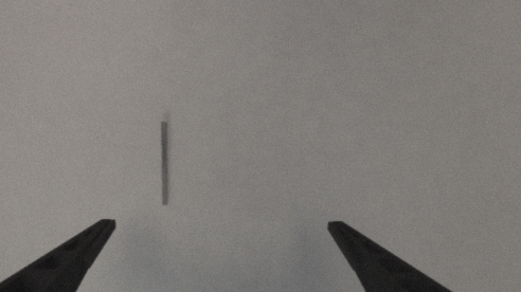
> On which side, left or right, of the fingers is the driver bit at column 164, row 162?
Looks like left.
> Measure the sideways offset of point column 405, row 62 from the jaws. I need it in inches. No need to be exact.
4 in right, roughly.
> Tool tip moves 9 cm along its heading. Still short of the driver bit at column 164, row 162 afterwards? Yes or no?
no
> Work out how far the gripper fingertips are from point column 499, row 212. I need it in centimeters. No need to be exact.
I estimate 18 cm.
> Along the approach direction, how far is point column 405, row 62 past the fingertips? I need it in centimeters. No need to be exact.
Roughly 5 cm ahead of the tips.
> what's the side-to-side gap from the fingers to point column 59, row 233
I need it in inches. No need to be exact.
Estimate: 4 in left.
